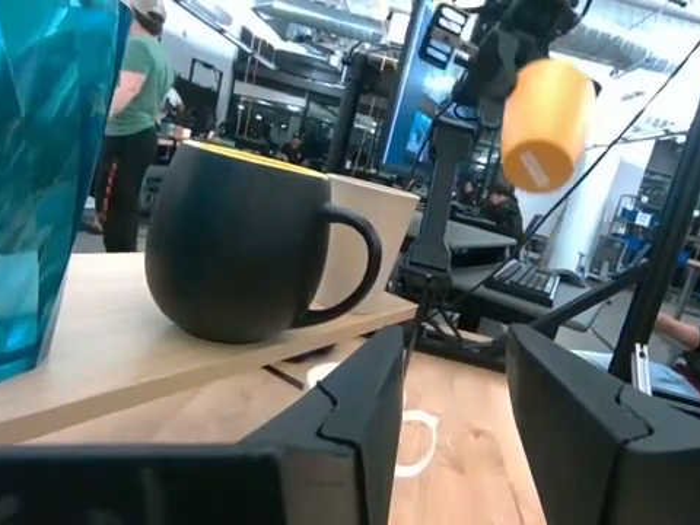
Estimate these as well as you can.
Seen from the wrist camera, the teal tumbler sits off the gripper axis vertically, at 0.071 metres up.
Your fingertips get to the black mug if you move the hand 0.096 metres to the left, 0.000 metres up and 0.139 metres forward.
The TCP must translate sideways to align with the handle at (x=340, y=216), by 0.053 metres to the left.
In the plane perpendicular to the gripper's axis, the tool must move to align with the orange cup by 0.106 metres to the right and 0.052 metres up.
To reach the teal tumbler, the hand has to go left.
